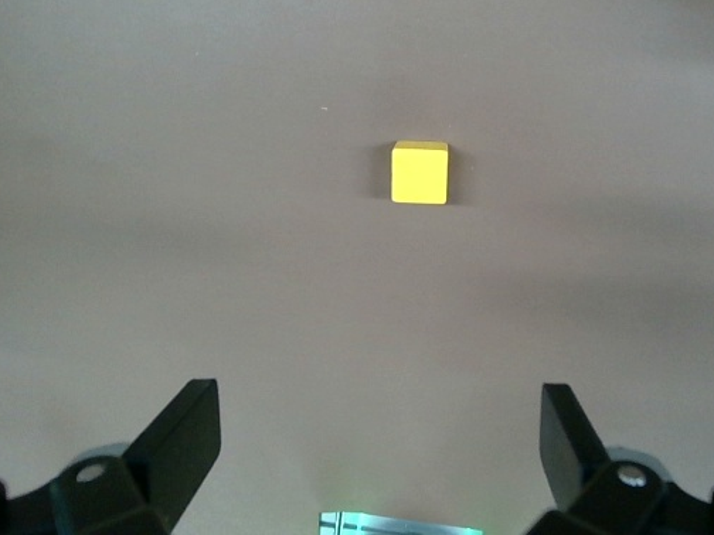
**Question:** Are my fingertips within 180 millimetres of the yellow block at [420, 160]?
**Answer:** no

